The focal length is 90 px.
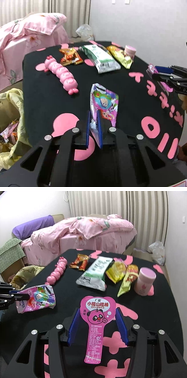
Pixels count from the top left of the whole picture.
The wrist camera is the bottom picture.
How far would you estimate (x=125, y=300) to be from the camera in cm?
21.9

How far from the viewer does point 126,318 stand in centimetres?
8.8

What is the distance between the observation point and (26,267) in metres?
0.41

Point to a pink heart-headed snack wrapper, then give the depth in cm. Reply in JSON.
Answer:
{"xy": [94, 336], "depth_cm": 9.8}

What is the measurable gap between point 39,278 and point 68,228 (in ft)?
1.73

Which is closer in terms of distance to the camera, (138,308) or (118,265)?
(138,308)

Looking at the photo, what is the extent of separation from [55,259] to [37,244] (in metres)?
0.64

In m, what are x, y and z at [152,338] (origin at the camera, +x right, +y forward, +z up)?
(0.053, 0.055, -0.049)

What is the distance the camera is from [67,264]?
0.36 metres

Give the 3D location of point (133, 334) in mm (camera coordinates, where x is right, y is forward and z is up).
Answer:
(36, 66, -45)

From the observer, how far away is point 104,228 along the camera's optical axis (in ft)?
1.58

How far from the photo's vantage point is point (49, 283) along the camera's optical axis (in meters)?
0.25

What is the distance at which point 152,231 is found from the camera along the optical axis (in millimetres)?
1415

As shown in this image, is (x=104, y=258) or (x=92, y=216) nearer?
(x=104, y=258)

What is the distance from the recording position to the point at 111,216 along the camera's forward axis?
1.37 m

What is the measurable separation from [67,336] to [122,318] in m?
0.06

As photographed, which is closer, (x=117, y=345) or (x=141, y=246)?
(x=117, y=345)

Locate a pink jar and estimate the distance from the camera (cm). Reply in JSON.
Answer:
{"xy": [145, 281], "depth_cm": 20.4}

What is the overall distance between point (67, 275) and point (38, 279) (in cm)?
12.0

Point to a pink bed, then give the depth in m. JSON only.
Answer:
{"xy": [90, 232], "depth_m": 0.445}
